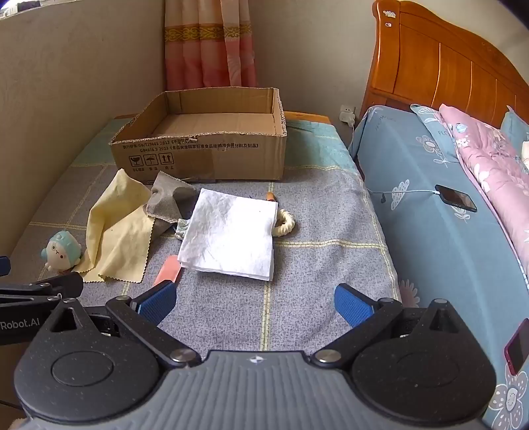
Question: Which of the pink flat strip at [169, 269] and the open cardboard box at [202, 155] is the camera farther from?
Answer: The open cardboard box is further away.

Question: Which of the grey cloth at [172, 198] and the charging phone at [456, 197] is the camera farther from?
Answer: The charging phone is further away.

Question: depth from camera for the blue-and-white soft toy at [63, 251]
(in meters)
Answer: 0.222 m, roughly.

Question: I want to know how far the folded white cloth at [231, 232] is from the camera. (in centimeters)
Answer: The folded white cloth at [231, 232] sits about 27.0 cm away.

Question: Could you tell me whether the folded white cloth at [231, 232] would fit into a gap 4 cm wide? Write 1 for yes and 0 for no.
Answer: 0

